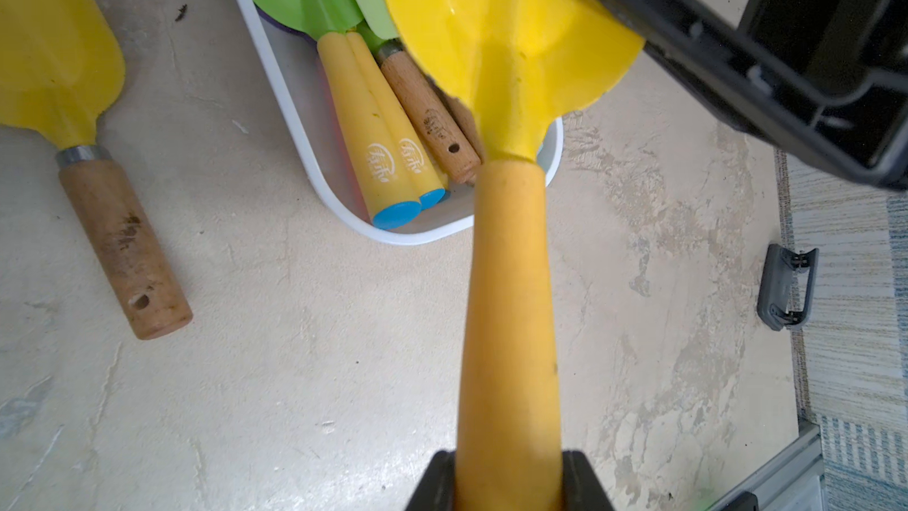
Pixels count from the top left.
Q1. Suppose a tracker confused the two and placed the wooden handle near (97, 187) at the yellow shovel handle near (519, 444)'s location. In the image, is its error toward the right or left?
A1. right

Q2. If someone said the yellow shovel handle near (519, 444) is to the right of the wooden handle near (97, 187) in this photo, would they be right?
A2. yes

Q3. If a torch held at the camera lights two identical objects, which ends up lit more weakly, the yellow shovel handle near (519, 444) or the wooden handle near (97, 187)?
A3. the wooden handle

